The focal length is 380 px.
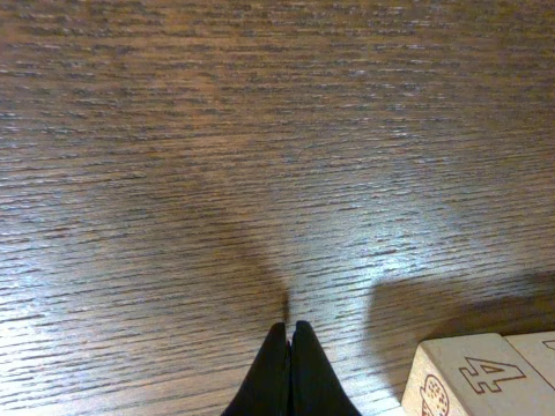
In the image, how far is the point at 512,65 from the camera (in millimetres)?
80

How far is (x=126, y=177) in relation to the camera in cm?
7.8

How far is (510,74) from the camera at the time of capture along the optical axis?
0.266 ft

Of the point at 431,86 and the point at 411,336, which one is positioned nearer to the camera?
the point at 431,86

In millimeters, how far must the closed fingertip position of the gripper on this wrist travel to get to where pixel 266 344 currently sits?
17

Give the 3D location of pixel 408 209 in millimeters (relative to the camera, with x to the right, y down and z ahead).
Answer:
(33, 0, 92)

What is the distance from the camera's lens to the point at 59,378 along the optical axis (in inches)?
3.79

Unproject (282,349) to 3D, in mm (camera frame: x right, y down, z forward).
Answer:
(1, 29, 77)

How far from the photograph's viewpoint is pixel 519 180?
94 millimetres

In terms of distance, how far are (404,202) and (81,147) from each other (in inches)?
2.82

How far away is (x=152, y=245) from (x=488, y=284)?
0.094m

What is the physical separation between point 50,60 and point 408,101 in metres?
0.070

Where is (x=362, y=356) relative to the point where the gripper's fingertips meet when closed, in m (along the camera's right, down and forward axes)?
(0.022, 0.011, 0.016)

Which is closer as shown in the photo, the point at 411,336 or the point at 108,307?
the point at 108,307

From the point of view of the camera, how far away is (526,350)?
0.110 meters

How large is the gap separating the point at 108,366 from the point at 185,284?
0.103 ft

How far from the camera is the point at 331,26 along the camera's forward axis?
7.2cm

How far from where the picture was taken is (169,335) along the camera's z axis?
0.096 m

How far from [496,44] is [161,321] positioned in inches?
3.94

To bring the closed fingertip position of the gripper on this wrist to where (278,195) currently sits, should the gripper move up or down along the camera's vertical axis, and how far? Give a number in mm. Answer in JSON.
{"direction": "up", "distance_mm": 37}

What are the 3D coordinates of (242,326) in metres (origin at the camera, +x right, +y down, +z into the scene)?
(-0.009, 0.031, 0.099)

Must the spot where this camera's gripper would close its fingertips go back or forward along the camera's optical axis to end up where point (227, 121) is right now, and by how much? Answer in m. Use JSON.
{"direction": "back", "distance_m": 0.019}

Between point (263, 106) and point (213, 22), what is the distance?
0.69 inches

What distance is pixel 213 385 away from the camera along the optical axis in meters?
0.106

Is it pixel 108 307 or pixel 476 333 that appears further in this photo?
pixel 476 333
